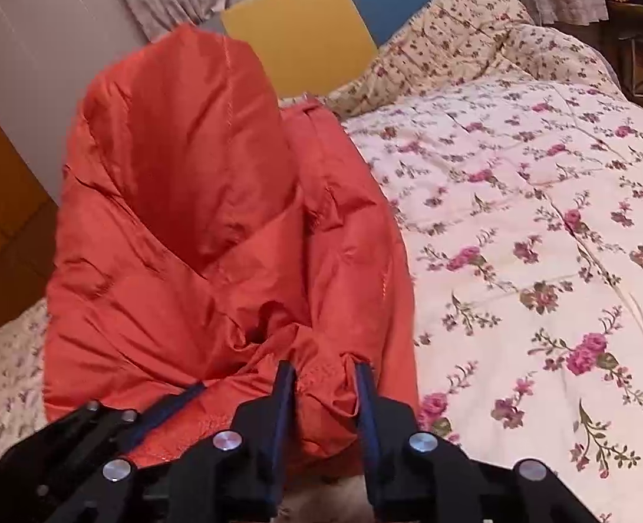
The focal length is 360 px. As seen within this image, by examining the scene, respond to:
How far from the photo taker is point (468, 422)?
16.6 cm

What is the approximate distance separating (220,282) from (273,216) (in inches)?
1.68

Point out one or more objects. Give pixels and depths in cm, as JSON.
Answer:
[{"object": "floral quilt", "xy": [586, 255], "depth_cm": 20.5}]

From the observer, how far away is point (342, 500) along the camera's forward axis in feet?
0.522

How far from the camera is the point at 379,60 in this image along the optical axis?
2.957 feet

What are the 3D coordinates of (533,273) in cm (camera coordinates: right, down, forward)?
(14.5, 0.6, 21.8)

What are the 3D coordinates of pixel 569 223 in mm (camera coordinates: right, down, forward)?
(192, -32, 232)

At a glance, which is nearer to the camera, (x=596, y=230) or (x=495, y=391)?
(x=495, y=391)

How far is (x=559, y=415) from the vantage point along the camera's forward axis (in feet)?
0.469

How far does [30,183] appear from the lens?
142.8 centimetres

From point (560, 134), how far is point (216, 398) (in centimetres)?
40.6

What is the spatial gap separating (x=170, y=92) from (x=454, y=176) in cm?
26.9

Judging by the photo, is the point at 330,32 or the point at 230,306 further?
the point at 330,32

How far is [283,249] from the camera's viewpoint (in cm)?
17.2

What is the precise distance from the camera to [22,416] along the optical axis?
1.162ft

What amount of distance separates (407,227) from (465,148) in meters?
0.143

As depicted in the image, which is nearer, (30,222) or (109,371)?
(109,371)

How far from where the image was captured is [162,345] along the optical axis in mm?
165
